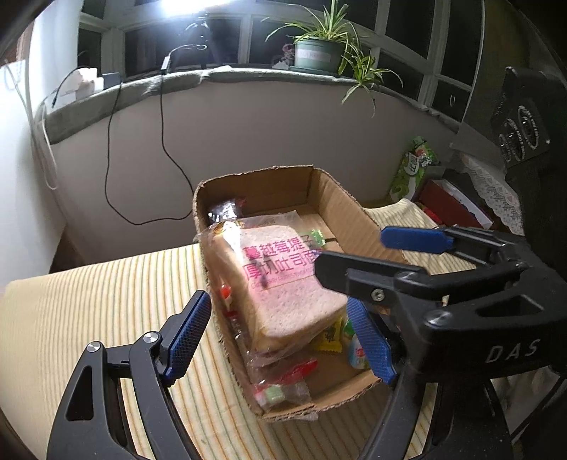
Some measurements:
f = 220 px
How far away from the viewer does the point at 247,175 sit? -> I'd say 0.271 m.
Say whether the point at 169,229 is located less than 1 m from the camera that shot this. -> Yes.
